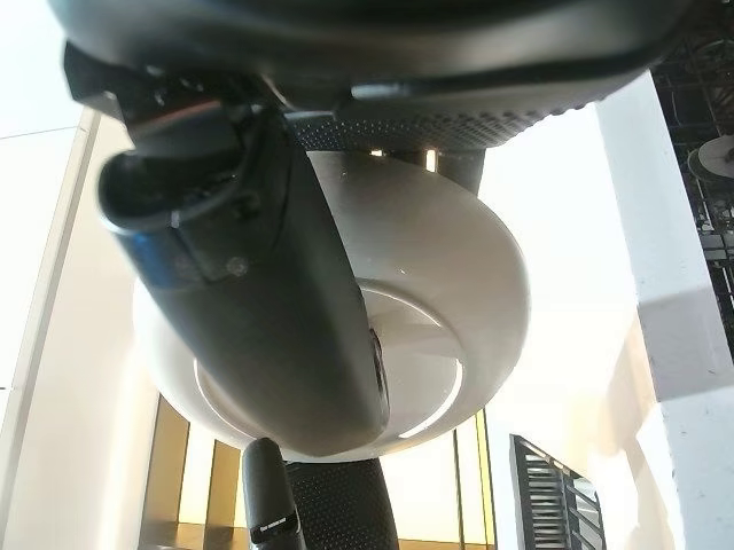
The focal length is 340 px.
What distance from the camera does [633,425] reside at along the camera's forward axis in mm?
200

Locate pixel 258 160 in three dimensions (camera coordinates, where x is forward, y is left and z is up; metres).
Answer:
(0.051, 0.016, 0.018)

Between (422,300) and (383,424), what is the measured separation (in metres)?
0.040

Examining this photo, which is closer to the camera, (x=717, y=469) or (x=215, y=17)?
(x=215, y=17)

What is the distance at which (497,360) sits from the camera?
4.71 inches

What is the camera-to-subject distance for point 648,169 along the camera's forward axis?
0.212 metres

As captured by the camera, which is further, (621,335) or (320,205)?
(621,335)

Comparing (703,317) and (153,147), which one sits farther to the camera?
(703,317)

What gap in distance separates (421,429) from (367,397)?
6.0 cm

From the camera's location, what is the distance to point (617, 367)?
0.213 m

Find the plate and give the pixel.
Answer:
[469,287]

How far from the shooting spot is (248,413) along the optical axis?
80 millimetres

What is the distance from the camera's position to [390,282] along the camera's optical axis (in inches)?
3.75

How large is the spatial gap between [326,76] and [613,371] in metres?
0.247

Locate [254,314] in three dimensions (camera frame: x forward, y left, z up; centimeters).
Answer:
(6.1, 2.0, -0.5)

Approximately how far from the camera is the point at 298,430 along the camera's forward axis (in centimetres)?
8.7

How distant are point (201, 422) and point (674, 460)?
0.221 m

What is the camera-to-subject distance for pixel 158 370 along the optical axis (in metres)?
0.128
